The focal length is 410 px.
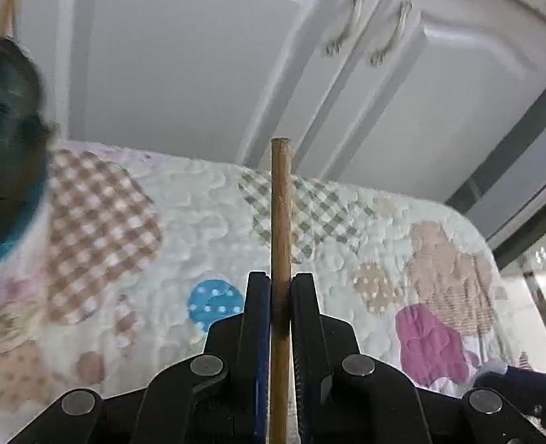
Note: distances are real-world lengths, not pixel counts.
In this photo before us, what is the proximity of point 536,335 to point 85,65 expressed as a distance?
1.37 metres

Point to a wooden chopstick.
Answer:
(281, 260)

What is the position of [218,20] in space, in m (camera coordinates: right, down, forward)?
(-0.065, -0.237, 0.444)

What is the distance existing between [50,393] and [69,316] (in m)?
0.05

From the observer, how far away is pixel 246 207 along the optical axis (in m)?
0.34

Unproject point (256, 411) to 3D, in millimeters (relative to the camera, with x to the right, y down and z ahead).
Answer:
(-3, 37, 74)

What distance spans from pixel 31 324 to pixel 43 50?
0.36 meters

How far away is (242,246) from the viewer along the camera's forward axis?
31.9cm

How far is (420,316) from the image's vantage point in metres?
0.34

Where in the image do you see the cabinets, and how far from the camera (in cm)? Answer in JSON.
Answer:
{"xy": [203, 19], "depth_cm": 43.9}

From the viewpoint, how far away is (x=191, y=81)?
0.51m

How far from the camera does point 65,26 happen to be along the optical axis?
40.1cm

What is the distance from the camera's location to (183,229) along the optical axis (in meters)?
0.31

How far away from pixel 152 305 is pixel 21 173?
0.13m

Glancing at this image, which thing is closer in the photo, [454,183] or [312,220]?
[312,220]

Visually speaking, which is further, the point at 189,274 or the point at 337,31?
the point at 337,31

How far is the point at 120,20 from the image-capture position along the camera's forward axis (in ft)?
1.36

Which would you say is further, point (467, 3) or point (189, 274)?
point (467, 3)

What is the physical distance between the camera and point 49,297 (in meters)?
0.24

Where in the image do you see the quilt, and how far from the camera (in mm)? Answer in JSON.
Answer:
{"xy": [162, 220], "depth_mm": 306}
